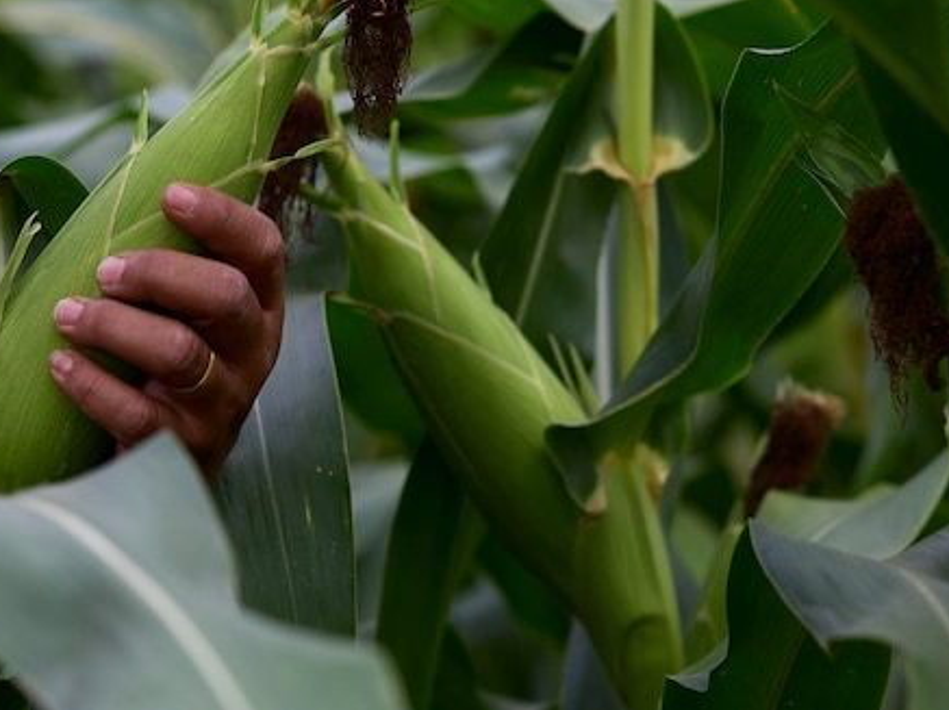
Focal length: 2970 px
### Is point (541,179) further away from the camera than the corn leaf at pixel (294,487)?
yes

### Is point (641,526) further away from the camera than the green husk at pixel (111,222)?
yes

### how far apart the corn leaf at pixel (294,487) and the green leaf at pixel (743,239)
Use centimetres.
18.3 cm

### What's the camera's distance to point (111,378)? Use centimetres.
94.5 cm

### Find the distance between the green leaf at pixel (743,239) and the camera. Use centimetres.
105.7 cm

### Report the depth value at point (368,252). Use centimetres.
109.8 cm

